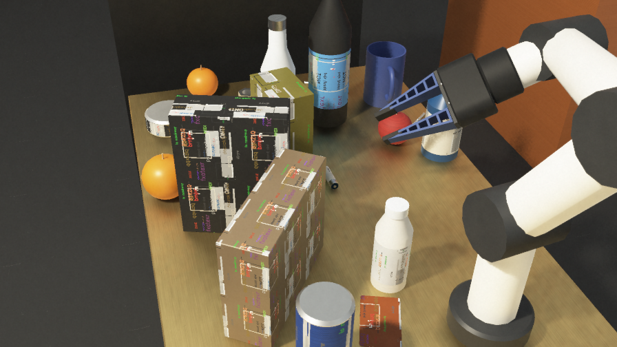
Query: Identify the one closer to the camera: the battery at pixel (331, 179) or the mug at pixel (383, 73).
[A] the mug [B] the battery
Result: [B]
Query: Give me the difference in range between the surface at (105, 318) and the surface at (180, 282), the first being farther.
[A] 28 inches [B] 55 inches [C] 15 inches [D] 8 inches
Result: [A]
Query: What's the distance to the card at pixel (380, 321) from the camera position?
[A] 34 inches [B] 51 inches
Result: [A]
Query: How far is it from the battery at pixel (331, 179) over to the mug at pixel (383, 73)?
[A] 11 inches [B] 20 inches
Result: [A]
Query: The card at pixel (380, 321) to the bottle at pixel (392, 247), how far?
[A] 4 inches [B] 8 inches
Result: [A]
